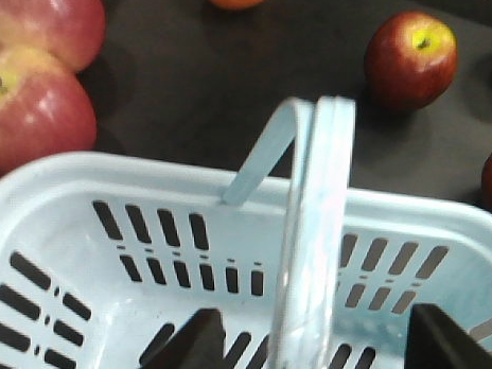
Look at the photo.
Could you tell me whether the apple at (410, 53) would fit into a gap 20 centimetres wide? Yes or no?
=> Yes
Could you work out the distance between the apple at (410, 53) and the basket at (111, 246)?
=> 26.6 centimetres
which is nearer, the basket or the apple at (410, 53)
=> The basket
